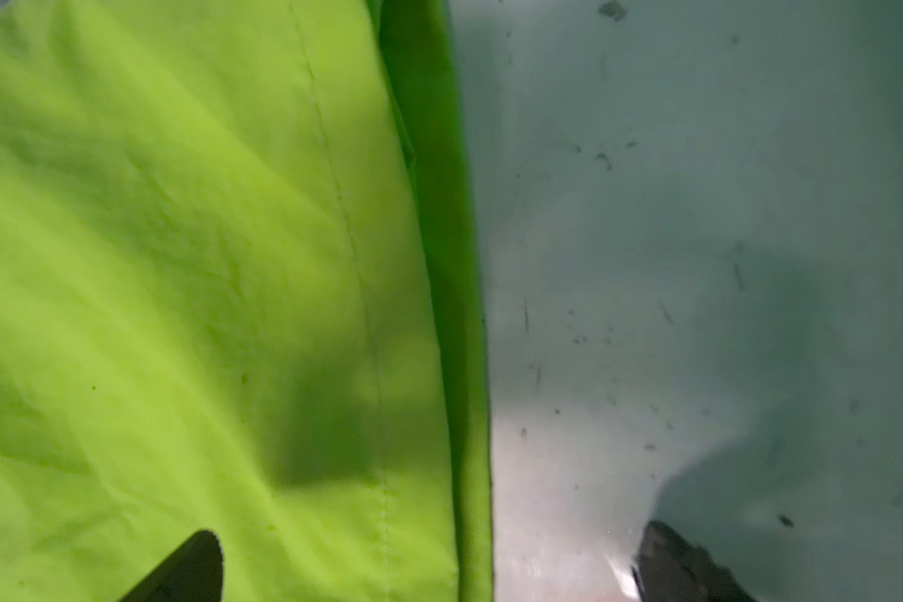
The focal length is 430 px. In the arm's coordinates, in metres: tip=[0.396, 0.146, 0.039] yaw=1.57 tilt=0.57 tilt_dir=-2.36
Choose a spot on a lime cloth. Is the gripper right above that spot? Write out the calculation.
Lime cloth: pixel (135, 268)
Spot straight below the gripper: (442, 507)
Gap right in the picture ≈ -0.077 m
Gap up in the picture ≈ 0.057 m
Picture right, in the arm's axes = (cos(yaw), sin(yaw)) = (cos(1.57), sin(1.57)) = (0.001, 1.000)
Picture up, in the arm's axes = (-sin(yaw), cos(yaw)) = (-1.000, 0.001)
Move = gap right × picture right + gap up × picture up = -0.077 × (0.001, 1.000) + 0.057 × (-1.000, 0.001) = (-0.057, -0.077) m
Target = tip + move = (0.396, 0.146) + (-0.057, -0.077) = (0.339, 0.069) m
Distance to move = √((-0.057)² + (-0.077)²) = 0.096 m
Lined up (within 0.02 m)? 0.096 ≥ 0.02, so no
